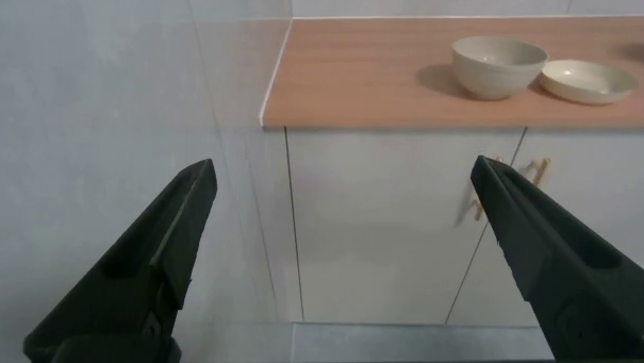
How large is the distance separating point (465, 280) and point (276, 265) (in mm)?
460

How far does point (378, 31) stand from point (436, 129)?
0.435m

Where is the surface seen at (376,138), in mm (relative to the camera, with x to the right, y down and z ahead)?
(87, -69, 559)

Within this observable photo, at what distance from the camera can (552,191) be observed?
2.097 feet

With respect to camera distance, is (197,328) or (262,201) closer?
(197,328)

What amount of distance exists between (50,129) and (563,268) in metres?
0.168

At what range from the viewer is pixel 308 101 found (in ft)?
1.786

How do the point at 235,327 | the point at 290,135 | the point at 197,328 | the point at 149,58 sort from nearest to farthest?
the point at 149,58, the point at 197,328, the point at 235,327, the point at 290,135

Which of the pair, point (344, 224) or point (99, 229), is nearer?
point (99, 229)

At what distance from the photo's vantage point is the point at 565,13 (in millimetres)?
965

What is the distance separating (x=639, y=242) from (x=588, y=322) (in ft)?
3.004

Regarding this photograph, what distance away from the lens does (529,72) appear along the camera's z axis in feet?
1.702

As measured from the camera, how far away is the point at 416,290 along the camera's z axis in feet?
2.775

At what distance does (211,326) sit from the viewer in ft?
1.065

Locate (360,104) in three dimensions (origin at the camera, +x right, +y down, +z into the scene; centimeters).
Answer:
(6.0, -12.0, 54.5)

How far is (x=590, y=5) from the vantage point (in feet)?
3.136

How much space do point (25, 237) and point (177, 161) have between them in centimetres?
12.2

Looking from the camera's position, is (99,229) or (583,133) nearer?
(99,229)

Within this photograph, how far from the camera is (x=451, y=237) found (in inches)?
28.44

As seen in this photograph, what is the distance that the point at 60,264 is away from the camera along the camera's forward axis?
0.436 feet

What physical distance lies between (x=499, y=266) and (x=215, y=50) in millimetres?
758

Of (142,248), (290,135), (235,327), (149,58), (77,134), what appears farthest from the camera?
(290,135)

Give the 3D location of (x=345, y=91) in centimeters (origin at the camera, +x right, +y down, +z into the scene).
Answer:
(3.9, -15.2, 58.3)
